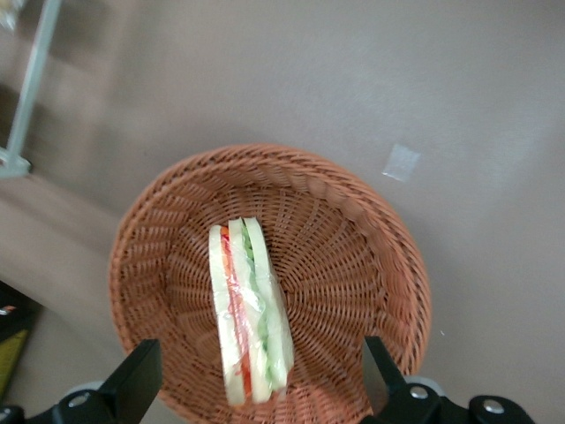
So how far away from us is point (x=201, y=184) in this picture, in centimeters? 31 centimeters
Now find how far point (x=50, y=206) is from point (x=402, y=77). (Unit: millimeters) 391 millimeters
